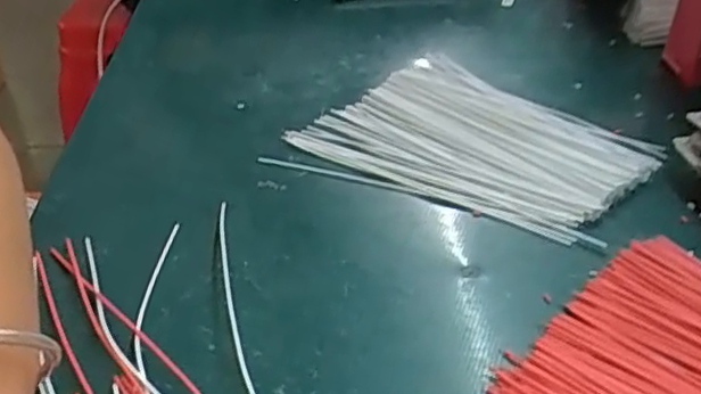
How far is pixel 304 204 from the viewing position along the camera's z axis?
0.33 metres

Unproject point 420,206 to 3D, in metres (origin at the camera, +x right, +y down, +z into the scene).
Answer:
(0.031, 0.004, 0.327)

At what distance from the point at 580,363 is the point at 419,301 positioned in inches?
2.39

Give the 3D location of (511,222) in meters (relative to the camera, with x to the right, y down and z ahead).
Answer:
(0.070, 0.011, 0.321)

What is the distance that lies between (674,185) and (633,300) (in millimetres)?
96

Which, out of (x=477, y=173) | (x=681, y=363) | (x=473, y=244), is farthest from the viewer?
(x=477, y=173)

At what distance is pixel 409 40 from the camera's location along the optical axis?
1.514 ft

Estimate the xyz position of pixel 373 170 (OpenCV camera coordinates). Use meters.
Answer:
(0.011, -0.013, 0.350)

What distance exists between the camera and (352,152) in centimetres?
35.9

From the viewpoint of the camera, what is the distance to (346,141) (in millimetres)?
368

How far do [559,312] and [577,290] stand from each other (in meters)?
0.01

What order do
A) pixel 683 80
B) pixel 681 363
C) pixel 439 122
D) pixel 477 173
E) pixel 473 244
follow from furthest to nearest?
1. pixel 683 80
2. pixel 439 122
3. pixel 477 173
4. pixel 473 244
5. pixel 681 363

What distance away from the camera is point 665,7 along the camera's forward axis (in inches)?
18.12

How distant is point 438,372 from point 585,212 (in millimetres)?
114

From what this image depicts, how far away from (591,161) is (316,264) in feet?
0.46

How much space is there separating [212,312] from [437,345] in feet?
0.27

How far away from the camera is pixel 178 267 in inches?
11.34

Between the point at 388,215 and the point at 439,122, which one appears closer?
the point at 388,215

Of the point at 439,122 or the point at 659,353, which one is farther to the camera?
the point at 439,122

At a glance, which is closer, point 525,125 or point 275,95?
point 525,125

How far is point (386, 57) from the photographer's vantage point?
448 mm

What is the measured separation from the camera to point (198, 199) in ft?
1.06

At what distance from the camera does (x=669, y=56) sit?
1.411ft
